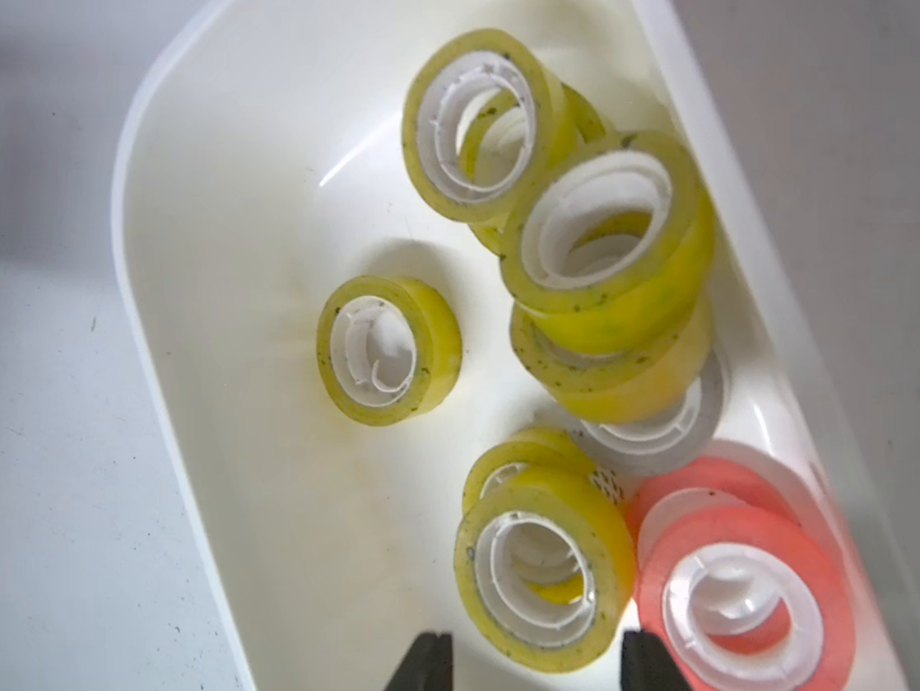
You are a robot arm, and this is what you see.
### Where along the depth axis is the tape at <387, 339>, counting from the camera, in inches? Answer in JSON.
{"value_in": 8}

### Verify: width of the tape at <387, 339> > 4 inches? Answer in JSON.
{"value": false}

